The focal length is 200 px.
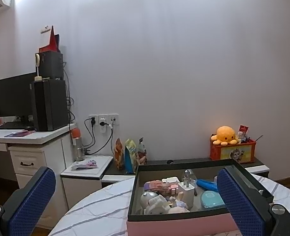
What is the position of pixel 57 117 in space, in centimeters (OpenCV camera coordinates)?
(-64.4, 0.1, 135.4)

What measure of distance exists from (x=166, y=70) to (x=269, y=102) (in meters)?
0.944

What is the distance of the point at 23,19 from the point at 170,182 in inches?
78.78

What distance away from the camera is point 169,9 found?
55.31 inches

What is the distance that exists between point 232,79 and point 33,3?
6.535 feet

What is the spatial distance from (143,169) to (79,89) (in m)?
1.206

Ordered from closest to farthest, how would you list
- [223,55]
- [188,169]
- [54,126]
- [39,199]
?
[39,199]
[188,169]
[54,126]
[223,55]

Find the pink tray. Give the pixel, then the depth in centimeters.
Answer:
(177,229), 29.8 centimeters

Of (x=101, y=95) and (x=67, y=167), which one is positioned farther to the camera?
(x=101, y=95)

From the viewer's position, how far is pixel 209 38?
1.414m

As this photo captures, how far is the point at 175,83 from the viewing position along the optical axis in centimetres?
148.2

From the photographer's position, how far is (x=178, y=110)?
59.29 inches

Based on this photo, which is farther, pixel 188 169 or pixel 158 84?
pixel 158 84

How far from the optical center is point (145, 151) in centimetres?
136.6

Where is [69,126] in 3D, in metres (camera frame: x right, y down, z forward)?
(-0.590, 0.073, 1.462)

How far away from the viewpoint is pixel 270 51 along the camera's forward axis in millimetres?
1379

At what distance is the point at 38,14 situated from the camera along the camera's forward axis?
148.6cm

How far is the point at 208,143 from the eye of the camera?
152.1cm
